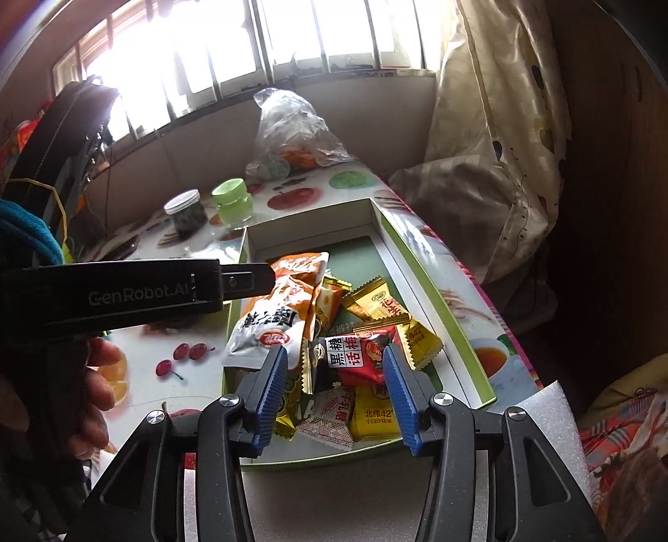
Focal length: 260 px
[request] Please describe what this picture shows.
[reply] A hand-held gripper is positioned over an open box of packaged snacks on a table with a patterned covering, near a barred window.
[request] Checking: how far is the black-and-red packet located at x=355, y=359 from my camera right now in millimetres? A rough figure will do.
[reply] From the viewpoint of this photo, the black-and-red packet located at x=355, y=359 is 137 millimetres away.
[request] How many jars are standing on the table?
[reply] Two jars.
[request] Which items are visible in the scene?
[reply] Visible items include a gripper, a hand, a box, snack packets, jars, a clear plastic bag, a table, a curtain and a barred window.
